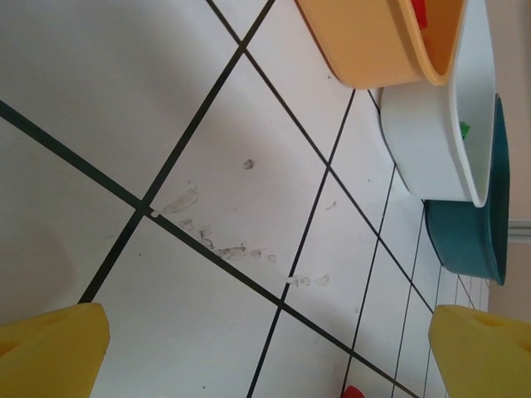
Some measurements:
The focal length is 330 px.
Query: Which direction, left or right, would a camera pan that heads toward the white container @ 443,166?
Result: right
Query: If you counted objects on each side of the photo's vertical midline, which side's count, left or right, would include the white container @ 443,166?
Result: right
